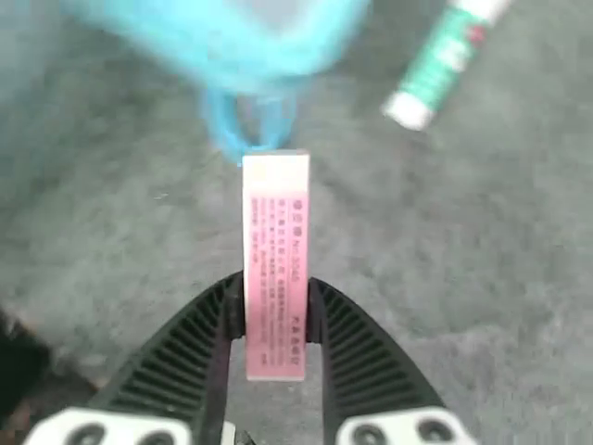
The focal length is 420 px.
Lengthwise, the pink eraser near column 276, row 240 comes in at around 67 millimeters.
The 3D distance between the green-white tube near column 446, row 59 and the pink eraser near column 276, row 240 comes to 153 millimeters.
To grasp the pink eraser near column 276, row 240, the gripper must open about 18 millimeters.
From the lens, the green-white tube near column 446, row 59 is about 212 millimeters away.
